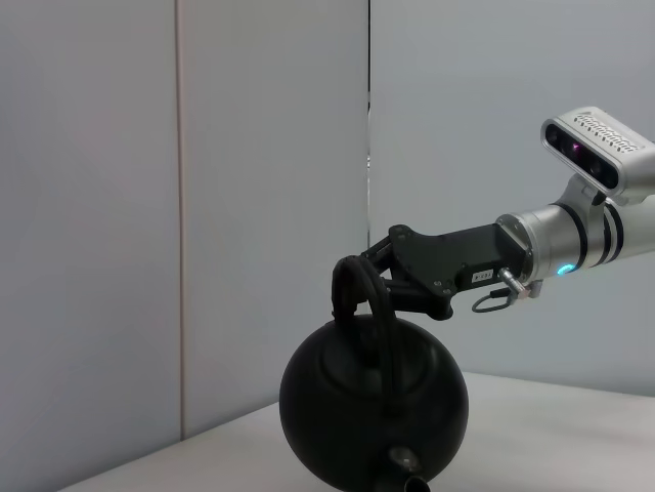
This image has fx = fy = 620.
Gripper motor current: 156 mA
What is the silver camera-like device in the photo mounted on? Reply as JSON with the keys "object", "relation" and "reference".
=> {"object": "silver camera-like device", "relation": "on", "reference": "robot arm"}
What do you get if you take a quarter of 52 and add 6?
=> It makes 19
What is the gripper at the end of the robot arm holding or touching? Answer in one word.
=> Kettle
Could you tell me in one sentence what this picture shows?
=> A robot arm with a black gripper reaches in from the right to the handle of a round black kettle, with a white surface below and pale panelled walls behind.
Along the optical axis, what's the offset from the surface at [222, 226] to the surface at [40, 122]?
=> -18.4 cm
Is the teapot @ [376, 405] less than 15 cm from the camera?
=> no
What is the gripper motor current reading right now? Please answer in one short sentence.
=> The gripper motor current is 156 mA.
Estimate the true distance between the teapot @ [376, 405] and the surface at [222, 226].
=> 36.2 cm
